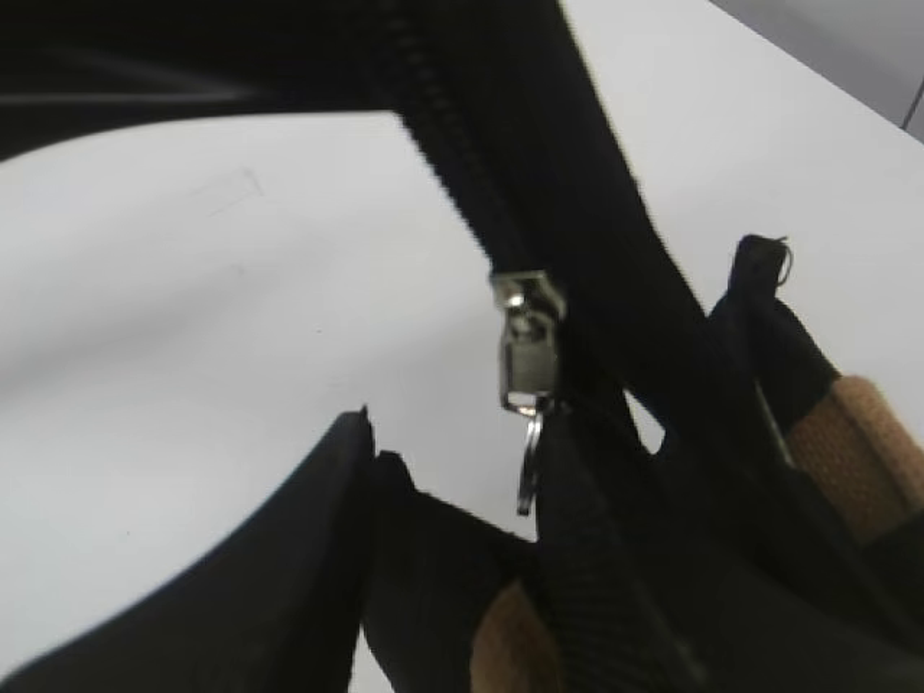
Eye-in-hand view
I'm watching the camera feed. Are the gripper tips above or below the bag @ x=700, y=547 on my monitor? Above.
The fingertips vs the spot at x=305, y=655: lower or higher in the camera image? Higher.
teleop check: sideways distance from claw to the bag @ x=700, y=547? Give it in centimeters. Right: 2.6 cm.
